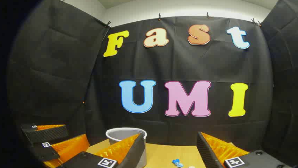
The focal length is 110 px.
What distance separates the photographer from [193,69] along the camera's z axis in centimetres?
83.0

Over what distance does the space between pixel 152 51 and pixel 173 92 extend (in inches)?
18.03

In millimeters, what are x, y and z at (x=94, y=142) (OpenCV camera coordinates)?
(-612, 663, 916)

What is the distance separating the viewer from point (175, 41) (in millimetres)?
919

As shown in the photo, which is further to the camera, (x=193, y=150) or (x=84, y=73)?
(x=84, y=73)

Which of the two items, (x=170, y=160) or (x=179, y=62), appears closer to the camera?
(x=170, y=160)

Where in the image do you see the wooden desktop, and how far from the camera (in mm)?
(169, 153), 668 mm

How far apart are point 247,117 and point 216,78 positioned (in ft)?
1.600

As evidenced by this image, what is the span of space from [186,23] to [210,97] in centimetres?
84.5

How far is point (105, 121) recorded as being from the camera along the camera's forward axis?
103.3 centimetres

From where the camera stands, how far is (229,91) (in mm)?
713

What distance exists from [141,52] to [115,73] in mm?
331

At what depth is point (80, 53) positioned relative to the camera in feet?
3.009

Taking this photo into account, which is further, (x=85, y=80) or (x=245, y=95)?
(x=85, y=80)

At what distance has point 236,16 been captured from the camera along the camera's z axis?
2.626 ft

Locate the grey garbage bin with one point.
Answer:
(125, 135)

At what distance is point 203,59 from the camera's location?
816 mm

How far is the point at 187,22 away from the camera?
93.3 centimetres

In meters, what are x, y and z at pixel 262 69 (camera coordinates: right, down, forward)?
(1.026, -0.162, 0.615)
